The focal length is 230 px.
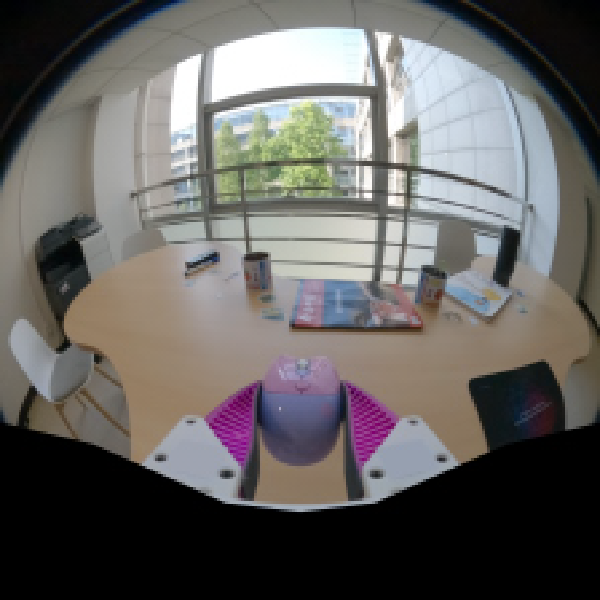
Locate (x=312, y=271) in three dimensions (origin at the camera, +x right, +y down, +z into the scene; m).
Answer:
(0.100, -0.237, 2.020)

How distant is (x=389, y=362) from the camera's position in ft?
1.211

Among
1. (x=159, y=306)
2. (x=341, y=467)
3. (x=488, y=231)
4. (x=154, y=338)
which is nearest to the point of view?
(x=341, y=467)

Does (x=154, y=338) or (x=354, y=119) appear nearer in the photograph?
(x=154, y=338)

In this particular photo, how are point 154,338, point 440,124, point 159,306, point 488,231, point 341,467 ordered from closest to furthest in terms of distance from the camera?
point 341,467, point 154,338, point 159,306, point 440,124, point 488,231

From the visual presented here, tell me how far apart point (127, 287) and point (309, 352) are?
0.711m

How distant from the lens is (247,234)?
1.898m

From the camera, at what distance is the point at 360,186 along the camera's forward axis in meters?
1.628

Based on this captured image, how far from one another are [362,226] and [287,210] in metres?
0.621

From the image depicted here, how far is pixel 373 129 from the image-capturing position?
1.365m

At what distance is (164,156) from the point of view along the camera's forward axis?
1906 millimetres

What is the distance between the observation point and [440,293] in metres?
0.478

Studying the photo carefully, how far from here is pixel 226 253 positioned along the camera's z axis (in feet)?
2.938

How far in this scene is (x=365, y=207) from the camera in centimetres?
171.0

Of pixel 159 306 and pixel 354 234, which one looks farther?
pixel 354 234

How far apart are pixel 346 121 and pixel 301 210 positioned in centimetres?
84.0

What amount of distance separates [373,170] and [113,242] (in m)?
2.402

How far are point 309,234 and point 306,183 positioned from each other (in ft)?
1.380

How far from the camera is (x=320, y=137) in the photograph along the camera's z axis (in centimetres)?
147.9

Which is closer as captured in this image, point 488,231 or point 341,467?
point 341,467

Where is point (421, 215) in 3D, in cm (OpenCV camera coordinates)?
(97.0, -66.9, 160.9)

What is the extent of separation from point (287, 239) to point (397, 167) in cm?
105.0

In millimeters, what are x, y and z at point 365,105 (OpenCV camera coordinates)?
(501, -1488, 1271)
